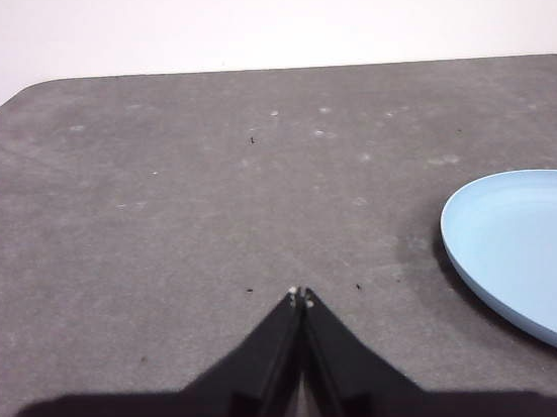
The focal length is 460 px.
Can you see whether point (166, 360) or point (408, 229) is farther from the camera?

Point (408, 229), by depth.

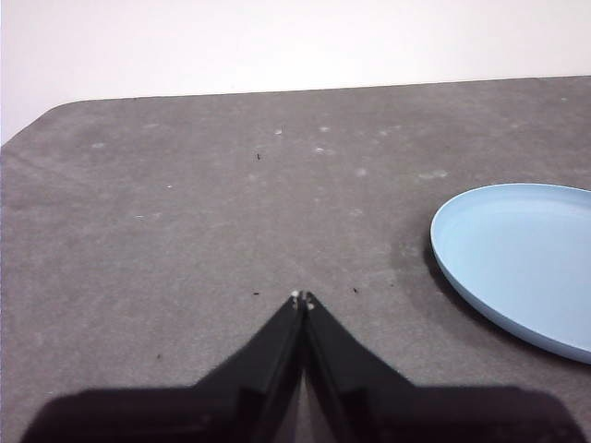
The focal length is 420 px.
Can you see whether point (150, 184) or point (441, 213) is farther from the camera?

Point (150, 184), by depth.

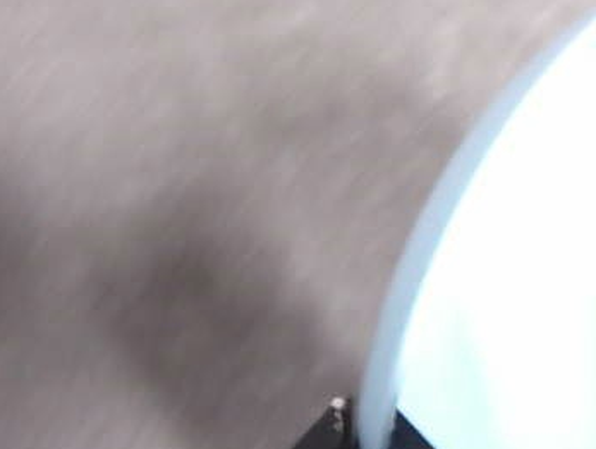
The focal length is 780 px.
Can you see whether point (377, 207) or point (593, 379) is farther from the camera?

Point (377, 207), by depth.

